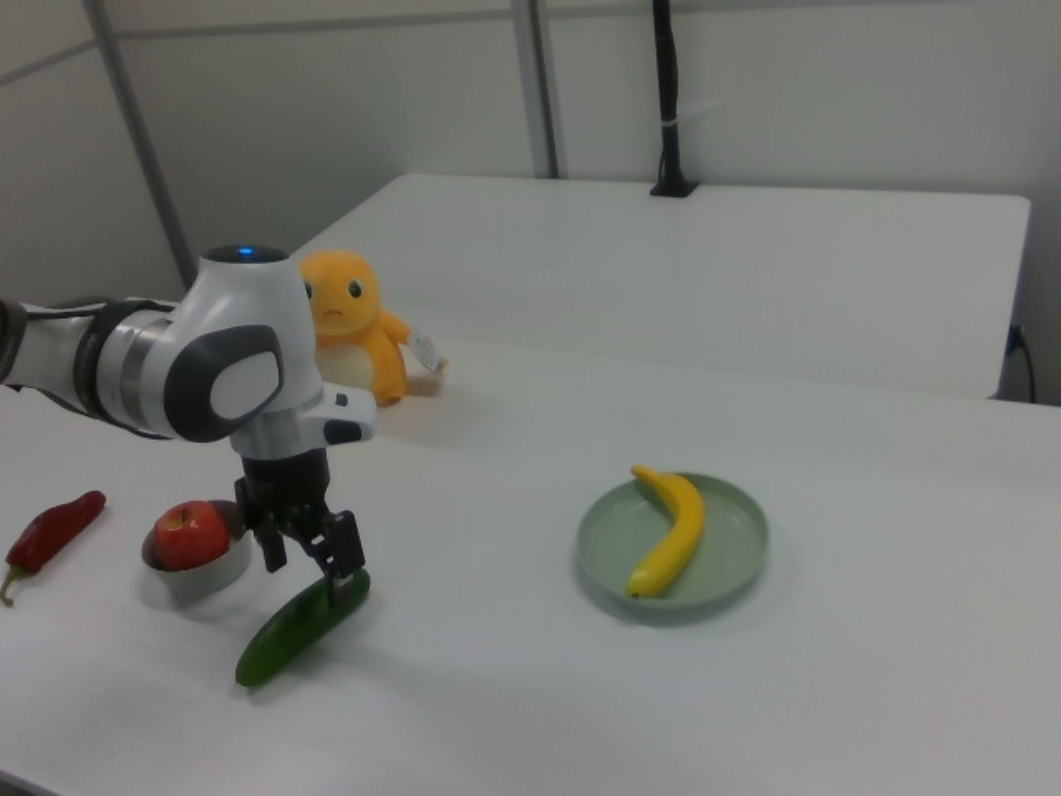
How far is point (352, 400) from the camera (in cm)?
90.5
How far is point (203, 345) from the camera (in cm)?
75.7
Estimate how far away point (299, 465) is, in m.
0.892
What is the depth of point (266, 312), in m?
0.809
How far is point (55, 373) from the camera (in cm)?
77.9
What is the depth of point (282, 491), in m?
0.897
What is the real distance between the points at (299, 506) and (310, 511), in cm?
1.2
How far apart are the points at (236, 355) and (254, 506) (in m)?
0.265
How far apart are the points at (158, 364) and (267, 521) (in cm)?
25.3
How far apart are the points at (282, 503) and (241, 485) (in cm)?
8.8
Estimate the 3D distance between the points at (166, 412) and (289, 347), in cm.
12.3
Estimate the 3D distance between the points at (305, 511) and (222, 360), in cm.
20.8
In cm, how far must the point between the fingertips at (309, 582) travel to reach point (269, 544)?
5.5
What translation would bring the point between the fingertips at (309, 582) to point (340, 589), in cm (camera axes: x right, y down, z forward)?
4.0, -0.2, -4.5
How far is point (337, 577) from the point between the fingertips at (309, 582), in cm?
6.7
